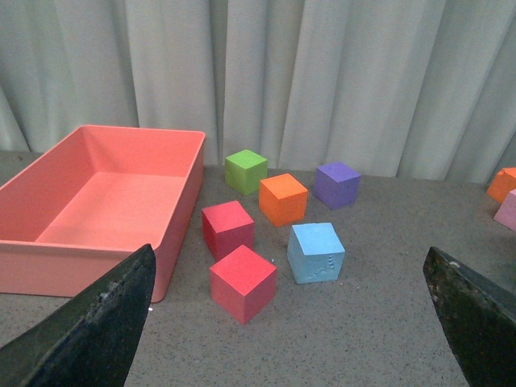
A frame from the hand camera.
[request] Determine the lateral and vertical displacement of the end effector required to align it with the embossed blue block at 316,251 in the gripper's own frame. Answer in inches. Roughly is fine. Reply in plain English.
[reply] To line the gripper up with the embossed blue block at 316,251 in its own frame, it should move 3 inches to the right and 8 inches down.
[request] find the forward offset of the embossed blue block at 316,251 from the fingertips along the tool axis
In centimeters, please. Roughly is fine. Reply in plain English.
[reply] Measured along the approach axis, the fingertips are short of the embossed blue block at 316,251 by 25 centimeters.
